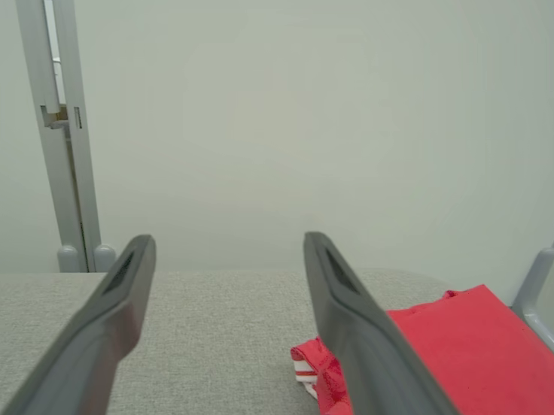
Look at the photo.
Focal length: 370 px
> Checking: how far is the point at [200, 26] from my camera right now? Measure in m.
0.558 meters
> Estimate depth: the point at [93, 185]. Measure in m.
0.620 meters
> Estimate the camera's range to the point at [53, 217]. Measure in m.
0.627 meters
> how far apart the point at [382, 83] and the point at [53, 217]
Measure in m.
0.623 meters
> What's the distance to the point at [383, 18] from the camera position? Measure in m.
0.613 meters
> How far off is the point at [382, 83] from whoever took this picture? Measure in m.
0.656 meters
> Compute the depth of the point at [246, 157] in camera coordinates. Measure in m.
0.658 meters
